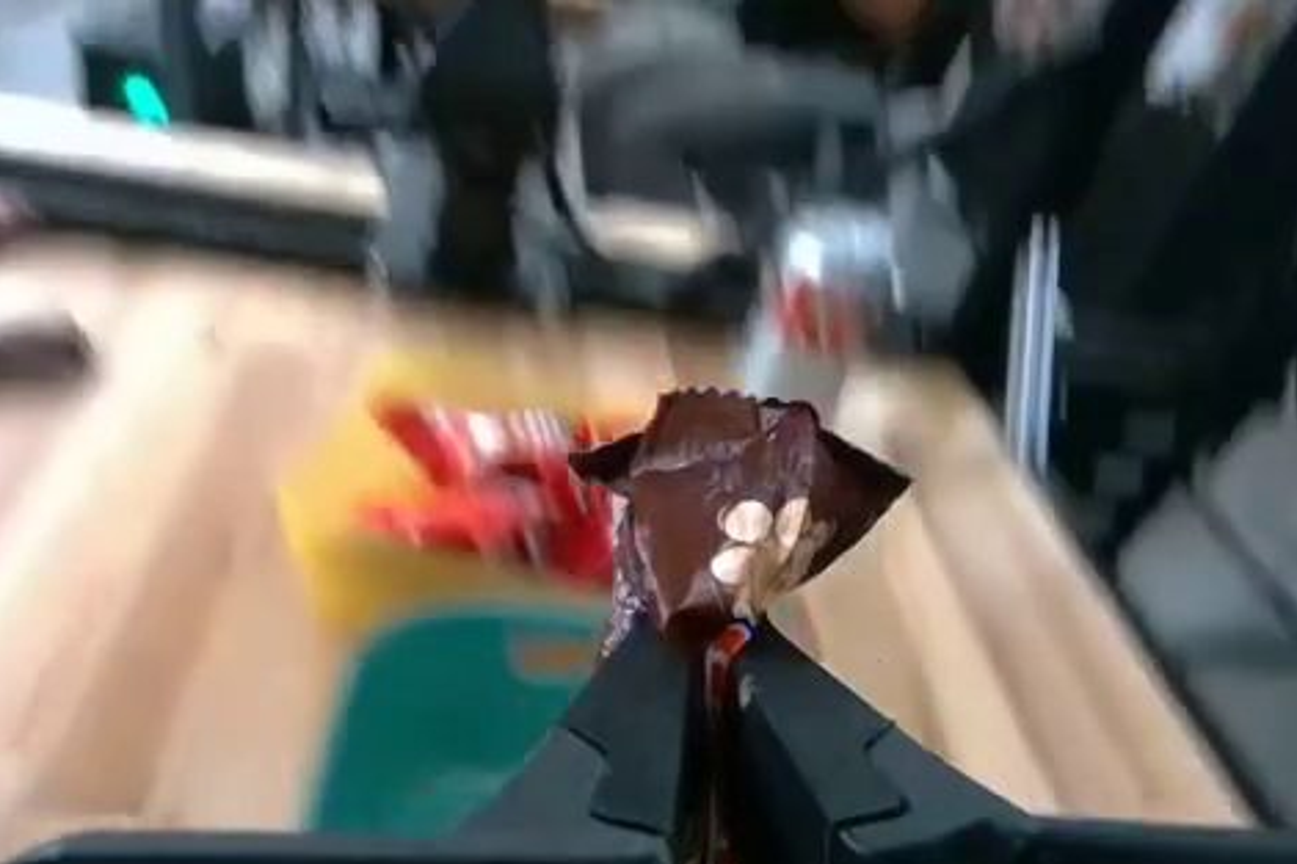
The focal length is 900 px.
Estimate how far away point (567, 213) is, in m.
0.620
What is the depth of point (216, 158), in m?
0.648
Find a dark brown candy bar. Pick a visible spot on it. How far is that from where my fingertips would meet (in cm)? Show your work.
Where the fingertips would meet: at (701, 660), depth ≈ 11.0 cm
Dark brown candy bar: at (743, 484), depth ≈ 9.7 cm
Ahead = object depth - fingertip depth = 9.7 - 11.0 = -1.3 cm
Right of the fingertips ≈ 0.4 cm
Down from the fingertips ≈ -2.1 cm
Distance = √(ahead² + right² + down²) = √((-1.3)² + 0.4² + (-2.1)²) = 2.5 cm
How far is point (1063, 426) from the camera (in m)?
0.683
